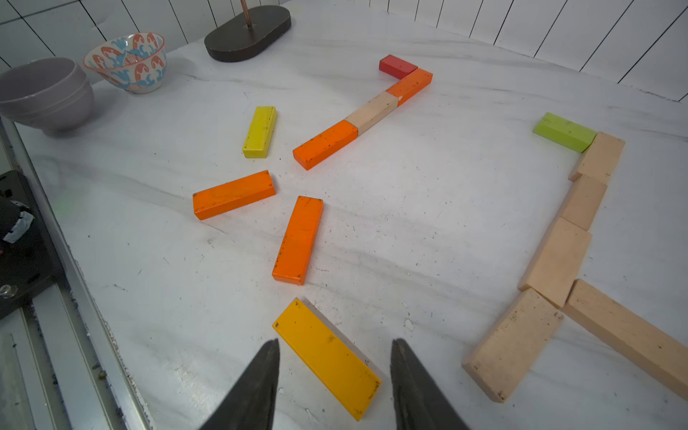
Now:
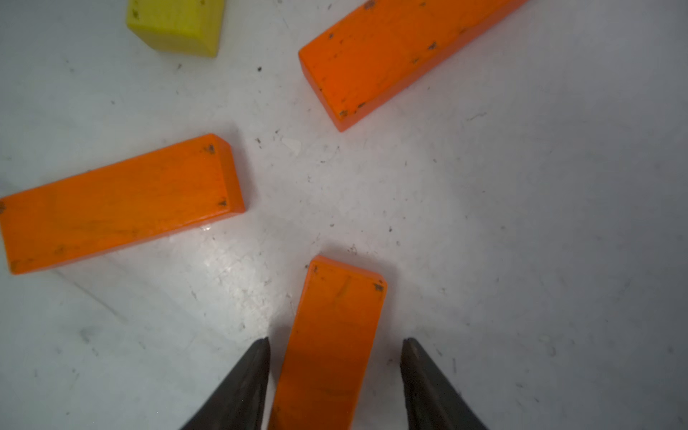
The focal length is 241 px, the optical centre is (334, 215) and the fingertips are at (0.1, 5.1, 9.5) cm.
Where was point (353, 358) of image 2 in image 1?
[312, 219]
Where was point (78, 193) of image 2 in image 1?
[222, 188]
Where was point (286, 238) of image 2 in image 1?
[290, 199]
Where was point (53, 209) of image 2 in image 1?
[213, 193]
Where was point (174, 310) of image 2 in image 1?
[247, 227]
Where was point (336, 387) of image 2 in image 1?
[306, 228]
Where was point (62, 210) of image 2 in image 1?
[216, 193]
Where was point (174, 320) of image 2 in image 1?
[247, 230]
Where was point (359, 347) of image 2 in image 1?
[314, 216]
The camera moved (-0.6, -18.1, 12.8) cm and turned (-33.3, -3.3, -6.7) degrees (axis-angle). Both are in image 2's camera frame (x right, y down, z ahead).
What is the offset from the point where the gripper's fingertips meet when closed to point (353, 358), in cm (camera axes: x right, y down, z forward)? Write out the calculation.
Match in image 1: (312, 219)
Lens distortion: small
Corrected for the turn = (312, 219) rotated by (33.3, 3.3, 6.7) degrees = (333, 61)
Parallax in y = 61 - 358 = -297 px
Pixels from centre = 61 - 215 = -154 px
Depth = (focal length · move down - pixels from centre · move ahead) / parallax = (241 · (-18.1) - (-154) · 12.8) / (-297) = (-4362.1 - (-1971.2)) / (-297) = -2390.9 / (-297) = 8.1 cm
Right of the camera ≈ 0.6 cm
Down from the camera ≈ 4.5 cm
From the fingertips = (right, down, depth) - fingertips = (0.6, 4.5, 8.1) - (0.1, 5.1, 9.5) = (0.5, -0.6, -1.4) cm
Between the fingers? maybe
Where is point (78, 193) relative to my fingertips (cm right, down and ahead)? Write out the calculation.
Match in image 1: (222, 188)
Lens distortion: small
Corrected for the turn = (222, 188) rotated by (33.3, 3.3, 6.7) degrees = (222, 1)
Parallax in y = 1 - 193 = -192 px
Pixels from centre = 1 - 215 = -214 px
Depth = (focal length · move down - pixels from centre · move ahead) / parallax = (241 · (-18.1) - (-214) · 12.8) / (-192) = (-4362.1 - (-2739.2)) / (-192) = -1622.9 / (-192) = 8.5 cm
Right of the camera = (x - centre x) · depth / focal length = (78 - 334) · 8.5 / 241 = -9.0 cm
Down from the camera = (y - centre y) · depth / focal length = (193 - 215) · 8.5 / 241 = -0.8 cm
From the fingertips = (right, down, depth) - fingertips = (-9.0, -0.8, 8.5) - (0.1, 5.1, 9.5) = (-9.1, -5.9, -1.0) cm
Between the fingers? no
